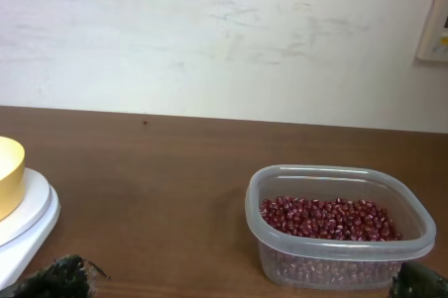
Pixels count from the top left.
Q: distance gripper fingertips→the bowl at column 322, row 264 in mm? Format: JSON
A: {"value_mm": 190}
